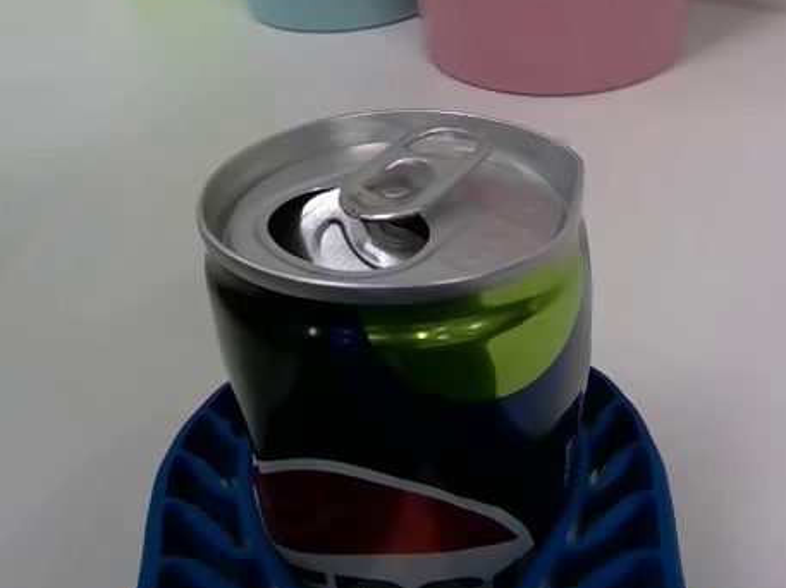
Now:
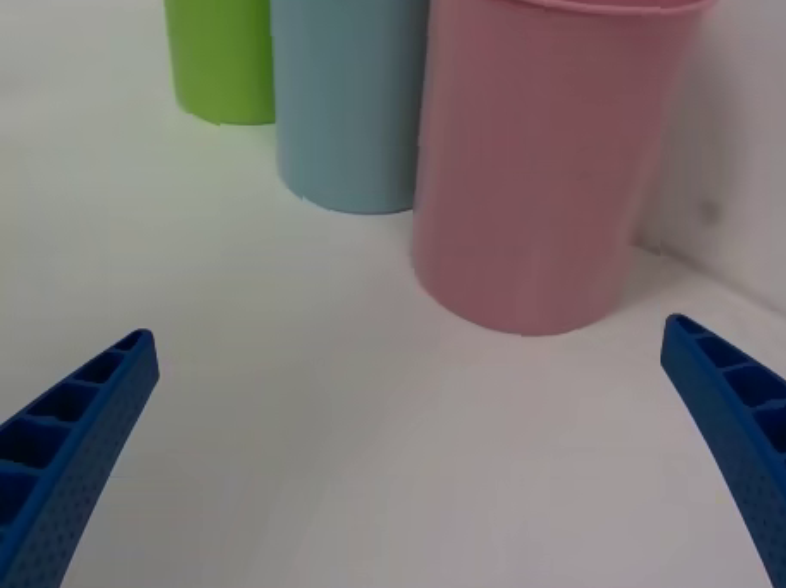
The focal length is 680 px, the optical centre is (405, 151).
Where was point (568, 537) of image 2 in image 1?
[707, 269]
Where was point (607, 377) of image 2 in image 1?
[700, 114]
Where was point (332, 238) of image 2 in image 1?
[326, 54]
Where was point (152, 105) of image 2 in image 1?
out of view
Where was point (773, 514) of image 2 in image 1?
on the gripper
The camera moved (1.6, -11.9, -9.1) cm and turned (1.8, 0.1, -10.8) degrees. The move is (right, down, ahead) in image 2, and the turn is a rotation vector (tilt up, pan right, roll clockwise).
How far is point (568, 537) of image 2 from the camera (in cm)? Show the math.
Match in image 1: (707, 269)
Lens distortion: small
Without the rotation = (707, 269) rotated by (-1.8, -0.1, 10.8) degrees = (678, 346)
Shift in y = 346 - 537 = -191 px
Pixels from centre = 346 - 151 = 195 px
Depth = (focal length * move down - pixels from centre * move ahead) / shift = (680 * (-11.9) - 195 * (-9.1)) / (-191) = (-8092 - (-1774.5)) / (-191) = -6317.5 / (-191) = 33.1 cm
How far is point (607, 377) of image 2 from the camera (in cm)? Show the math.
Match in image 1: (700, 114)
Lens distortion: small
Without the rotation = (700, 114) rotated by (-1.8, -0.1, 10.8) degrees = (698, 191)
Shift in y = 191 - 377 = -186 px
Pixels from centre = 191 - 151 = 40 px
Depth = (focal length * move down - pixels from centre * move ahead) / shift = (680 * (-11.9) - 40 * (-9.1)) / (-186) = (-8092 - (-364)) / (-186) = -7728 / (-186) = 41.5 cm
